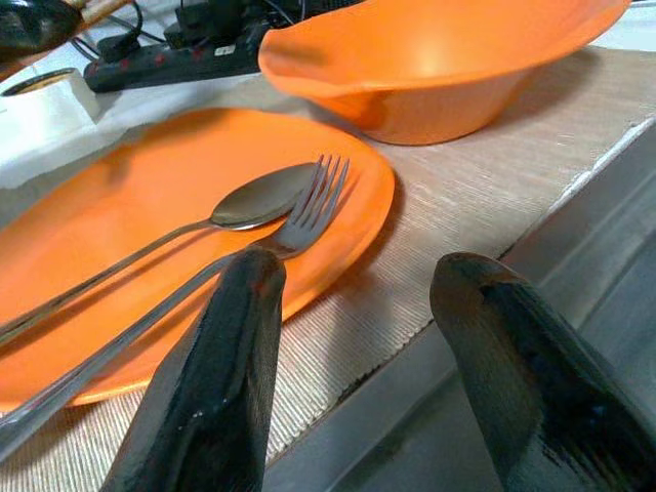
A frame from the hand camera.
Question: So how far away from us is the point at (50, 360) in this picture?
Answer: 150 mm

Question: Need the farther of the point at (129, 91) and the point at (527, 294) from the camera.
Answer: the point at (129, 91)

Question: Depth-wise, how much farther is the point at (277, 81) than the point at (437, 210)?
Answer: 30 mm

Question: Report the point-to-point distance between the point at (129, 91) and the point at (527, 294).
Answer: 522 mm

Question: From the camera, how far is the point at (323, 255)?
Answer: 158 mm

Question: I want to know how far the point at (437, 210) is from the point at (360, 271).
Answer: 48 mm

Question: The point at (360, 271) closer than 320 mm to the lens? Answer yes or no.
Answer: yes

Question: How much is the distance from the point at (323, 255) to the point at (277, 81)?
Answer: 106 mm

